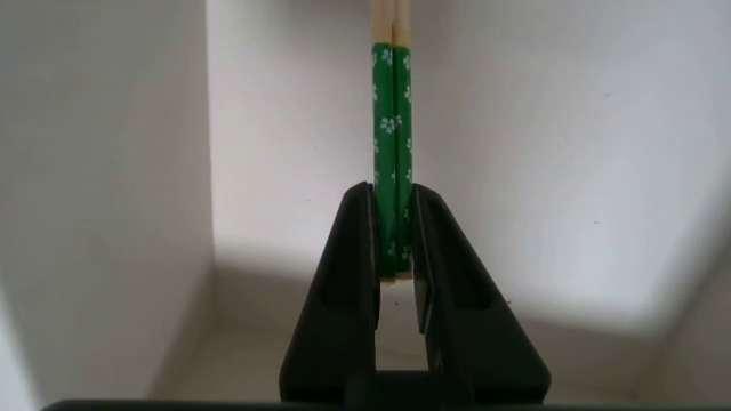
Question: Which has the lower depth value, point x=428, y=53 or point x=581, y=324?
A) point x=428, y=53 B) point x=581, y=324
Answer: A

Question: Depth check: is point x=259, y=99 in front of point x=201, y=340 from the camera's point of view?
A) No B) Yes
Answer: B

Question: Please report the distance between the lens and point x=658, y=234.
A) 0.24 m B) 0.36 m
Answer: A

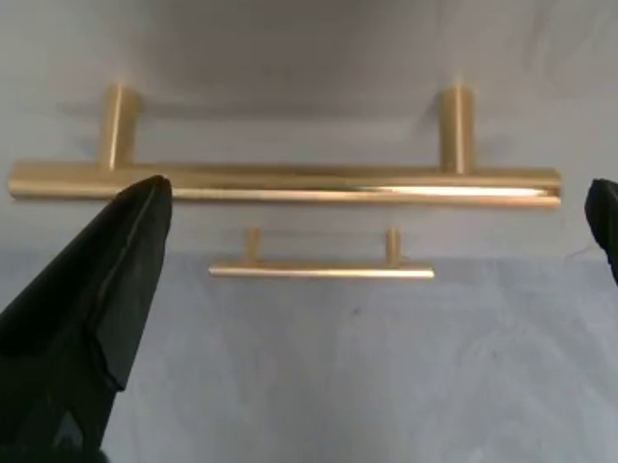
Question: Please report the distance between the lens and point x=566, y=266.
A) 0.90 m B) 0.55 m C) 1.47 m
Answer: B

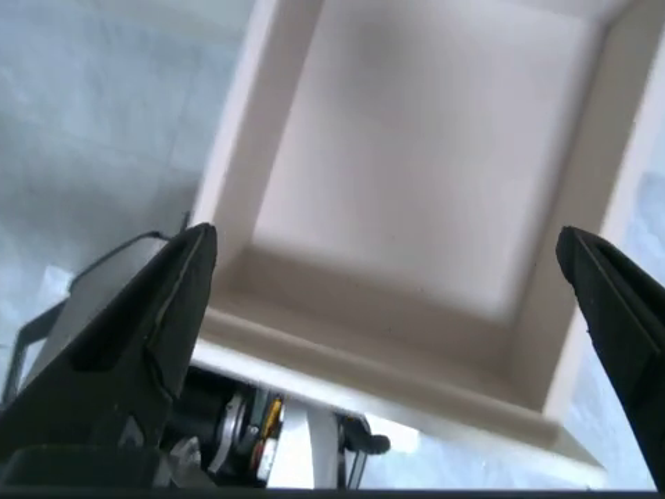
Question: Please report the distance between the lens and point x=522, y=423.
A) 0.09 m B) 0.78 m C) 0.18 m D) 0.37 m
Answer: D

